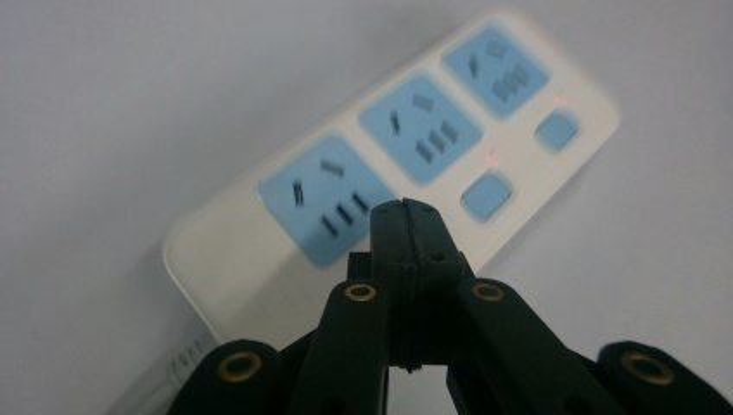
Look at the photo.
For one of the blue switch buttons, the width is 1.2 cm.
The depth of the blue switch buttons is 12.7 cm.
